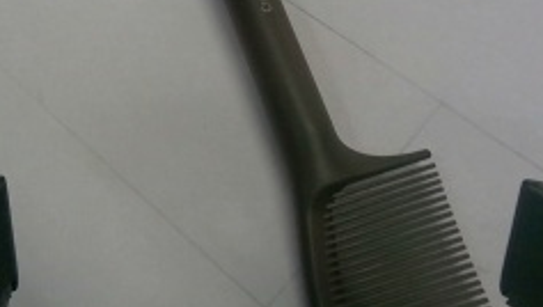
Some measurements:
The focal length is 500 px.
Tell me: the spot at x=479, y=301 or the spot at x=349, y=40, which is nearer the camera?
spot at x=479, y=301
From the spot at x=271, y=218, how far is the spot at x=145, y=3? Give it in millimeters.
100
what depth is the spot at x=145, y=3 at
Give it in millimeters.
195
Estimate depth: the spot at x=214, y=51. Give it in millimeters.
187
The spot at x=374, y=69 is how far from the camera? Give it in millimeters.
185
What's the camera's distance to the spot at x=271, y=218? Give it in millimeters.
165
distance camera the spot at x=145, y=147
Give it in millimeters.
174
